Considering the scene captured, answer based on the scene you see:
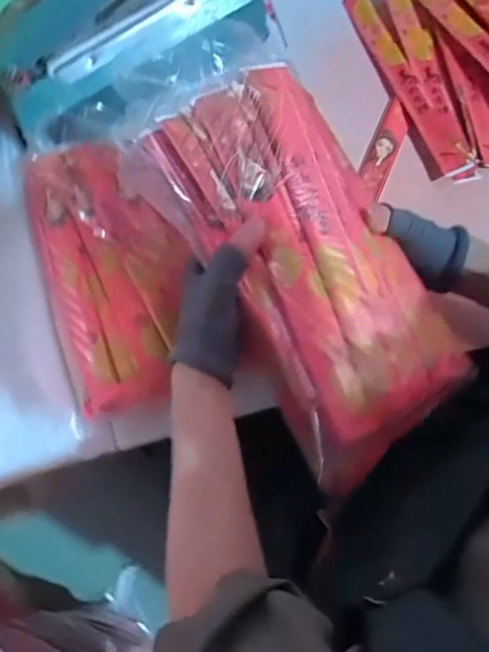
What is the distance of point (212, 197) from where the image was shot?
37.7cm

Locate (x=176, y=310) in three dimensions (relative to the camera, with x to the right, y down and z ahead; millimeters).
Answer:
(-62, -14, 470)

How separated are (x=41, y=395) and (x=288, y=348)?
14.69 inches

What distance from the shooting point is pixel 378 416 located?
35.0 cm

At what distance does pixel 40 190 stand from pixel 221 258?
25.6 centimetres

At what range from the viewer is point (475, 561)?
222mm

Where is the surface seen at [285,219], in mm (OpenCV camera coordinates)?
(29, -77, 368)

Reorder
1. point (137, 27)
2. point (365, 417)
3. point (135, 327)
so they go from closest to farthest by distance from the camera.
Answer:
point (365, 417)
point (135, 327)
point (137, 27)

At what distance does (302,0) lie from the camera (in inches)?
26.21

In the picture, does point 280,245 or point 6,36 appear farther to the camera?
point 6,36

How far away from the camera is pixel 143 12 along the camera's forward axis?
543mm

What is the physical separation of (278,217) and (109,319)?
0.648 ft

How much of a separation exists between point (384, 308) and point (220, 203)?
5.57 inches

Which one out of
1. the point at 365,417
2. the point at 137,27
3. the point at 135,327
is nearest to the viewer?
the point at 365,417

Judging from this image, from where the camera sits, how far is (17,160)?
0.553 m

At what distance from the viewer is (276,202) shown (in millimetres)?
369

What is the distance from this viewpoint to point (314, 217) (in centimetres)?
36.6

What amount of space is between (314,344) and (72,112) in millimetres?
384

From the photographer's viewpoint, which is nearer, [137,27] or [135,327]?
[135,327]

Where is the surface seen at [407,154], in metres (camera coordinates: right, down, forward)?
(0.175, -0.184, 0.549)

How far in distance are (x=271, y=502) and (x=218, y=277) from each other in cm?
24.6

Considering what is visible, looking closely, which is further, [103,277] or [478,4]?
[478,4]

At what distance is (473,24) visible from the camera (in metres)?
0.558
